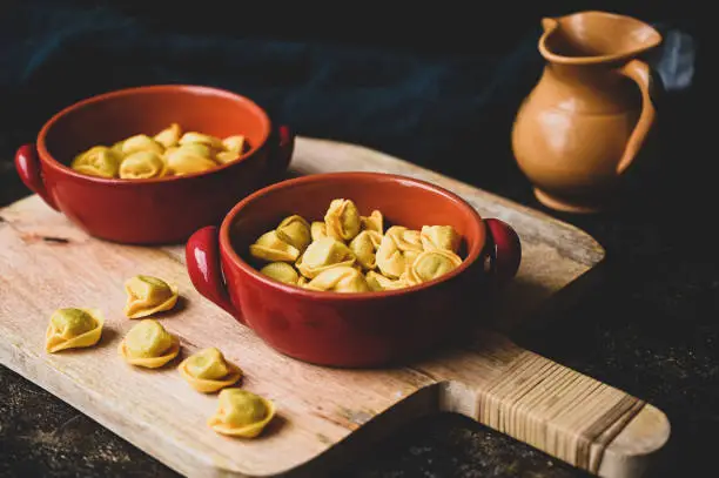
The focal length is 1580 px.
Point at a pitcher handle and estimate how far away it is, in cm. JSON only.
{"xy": [646, 110], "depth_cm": 92.6}
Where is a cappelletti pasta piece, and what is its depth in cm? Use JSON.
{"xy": [241, 413], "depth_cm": 76.0}
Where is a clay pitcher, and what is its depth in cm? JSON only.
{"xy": [585, 108], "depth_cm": 94.6}
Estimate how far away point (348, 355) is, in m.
0.79
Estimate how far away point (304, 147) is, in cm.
105.0
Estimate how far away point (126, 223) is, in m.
0.91
